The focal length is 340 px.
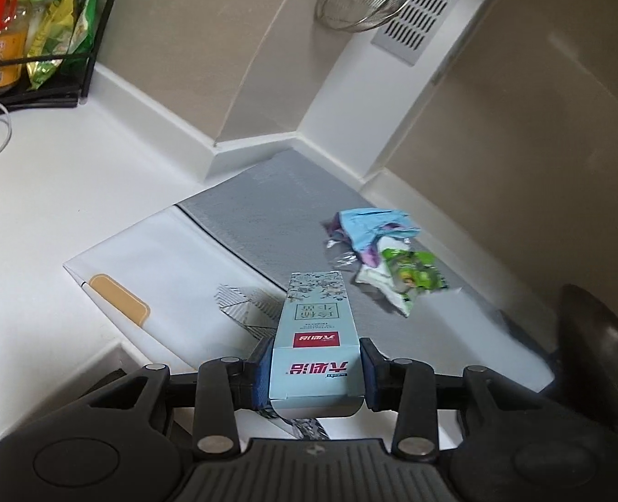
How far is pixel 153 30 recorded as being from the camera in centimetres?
37.1

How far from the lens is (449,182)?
1.987 feet

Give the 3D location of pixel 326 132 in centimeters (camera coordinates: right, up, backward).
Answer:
(2.8, 19.6, -54.6)

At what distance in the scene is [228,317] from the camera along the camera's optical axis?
275mm

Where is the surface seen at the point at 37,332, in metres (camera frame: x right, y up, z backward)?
(-0.199, -0.056, -0.187)

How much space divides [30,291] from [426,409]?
0.28 metres

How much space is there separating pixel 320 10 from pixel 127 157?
31.0 centimetres

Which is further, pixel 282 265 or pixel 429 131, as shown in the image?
pixel 429 131

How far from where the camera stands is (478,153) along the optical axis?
56.4 cm

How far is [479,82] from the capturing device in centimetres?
50.6

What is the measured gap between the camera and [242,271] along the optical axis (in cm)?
33.0

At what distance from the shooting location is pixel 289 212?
1.468ft

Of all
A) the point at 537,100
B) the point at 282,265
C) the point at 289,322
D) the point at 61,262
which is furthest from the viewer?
the point at 537,100

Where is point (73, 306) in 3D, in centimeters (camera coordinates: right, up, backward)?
(-18.4, -4.1, -21.9)

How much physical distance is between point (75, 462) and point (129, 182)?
376 mm

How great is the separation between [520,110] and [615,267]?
40.4 cm

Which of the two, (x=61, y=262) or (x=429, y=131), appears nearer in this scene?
(x=61, y=262)

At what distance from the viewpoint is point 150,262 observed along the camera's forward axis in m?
0.28

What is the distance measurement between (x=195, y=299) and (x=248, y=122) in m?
0.26

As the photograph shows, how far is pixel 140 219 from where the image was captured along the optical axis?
12.74 inches

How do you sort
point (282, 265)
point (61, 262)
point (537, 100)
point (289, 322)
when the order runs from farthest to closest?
1. point (537, 100)
2. point (282, 265)
3. point (61, 262)
4. point (289, 322)

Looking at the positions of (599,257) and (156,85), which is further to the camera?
(599,257)

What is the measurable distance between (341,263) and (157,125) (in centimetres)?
31.1
